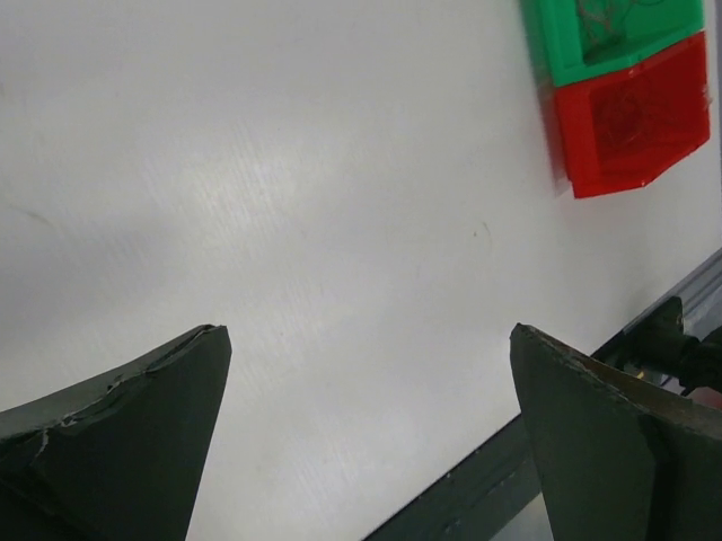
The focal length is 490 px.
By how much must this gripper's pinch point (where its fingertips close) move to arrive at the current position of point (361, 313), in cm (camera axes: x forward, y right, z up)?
(29.1, -0.2, -1.9)

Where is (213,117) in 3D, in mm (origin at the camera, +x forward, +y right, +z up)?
(353, -105, 109)

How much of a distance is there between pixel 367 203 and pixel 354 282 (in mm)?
70

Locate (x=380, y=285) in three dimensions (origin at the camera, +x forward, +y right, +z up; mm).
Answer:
(445, 18, -14)

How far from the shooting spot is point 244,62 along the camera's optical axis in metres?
0.358

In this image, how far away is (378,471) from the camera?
476mm

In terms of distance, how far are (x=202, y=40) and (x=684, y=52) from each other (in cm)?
49.3

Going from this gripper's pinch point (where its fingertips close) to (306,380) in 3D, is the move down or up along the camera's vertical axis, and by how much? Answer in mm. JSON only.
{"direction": "down", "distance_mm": 74}

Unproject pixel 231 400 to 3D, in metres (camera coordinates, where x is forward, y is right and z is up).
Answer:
(0.389, -0.102, -0.103)

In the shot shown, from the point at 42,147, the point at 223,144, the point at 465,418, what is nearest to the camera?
the point at 42,147

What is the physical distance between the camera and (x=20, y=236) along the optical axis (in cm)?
30.6

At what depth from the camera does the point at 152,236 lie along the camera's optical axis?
13.53 inches

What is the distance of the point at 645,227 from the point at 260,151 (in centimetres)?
53.9

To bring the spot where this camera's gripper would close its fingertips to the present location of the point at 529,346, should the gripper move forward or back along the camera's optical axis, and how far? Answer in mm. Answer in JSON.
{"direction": "back", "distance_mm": 20}

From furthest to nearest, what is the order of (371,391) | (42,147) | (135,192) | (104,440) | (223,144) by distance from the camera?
(371,391) > (223,144) > (135,192) > (42,147) > (104,440)

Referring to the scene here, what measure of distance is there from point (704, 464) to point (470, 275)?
17.58 inches

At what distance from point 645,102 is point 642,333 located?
319 mm

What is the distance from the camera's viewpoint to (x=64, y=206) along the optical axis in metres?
0.315

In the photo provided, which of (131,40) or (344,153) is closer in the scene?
(131,40)

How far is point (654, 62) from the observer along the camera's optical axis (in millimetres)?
480

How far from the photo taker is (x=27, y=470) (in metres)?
0.064

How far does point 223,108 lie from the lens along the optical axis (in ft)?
1.166

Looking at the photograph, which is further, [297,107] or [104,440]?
[297,107]

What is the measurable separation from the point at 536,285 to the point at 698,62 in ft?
0.965

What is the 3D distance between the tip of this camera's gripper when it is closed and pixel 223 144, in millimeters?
258

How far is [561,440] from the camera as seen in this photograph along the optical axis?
0.107 m

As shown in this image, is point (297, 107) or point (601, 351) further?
point (601, 351)
